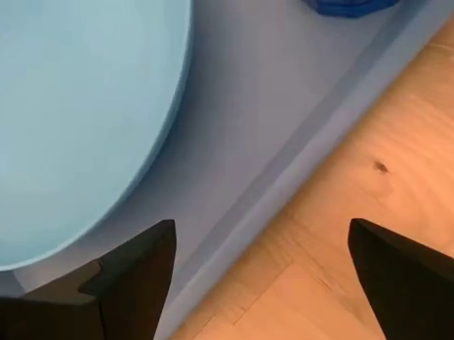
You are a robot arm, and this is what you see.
1. Is the round bright-blue plate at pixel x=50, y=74 less than 0.31 m from the gripper's fingertips? Return JSON.
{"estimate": true}
2. Vertically, in the gripper's view, how far is the sharply tray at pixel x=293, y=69 from the jaws' center line in metres? Return JSON. Use signs: + is up.
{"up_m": 0.050}
3. Still short of the sharply tray after the jaws advance 0.048 m straight ahead? Return JSON.
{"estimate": true}
4. The sharply tray, left or right of the fingertips, and how much in metres? Return JSON. Positive means right.
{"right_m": 0.021}
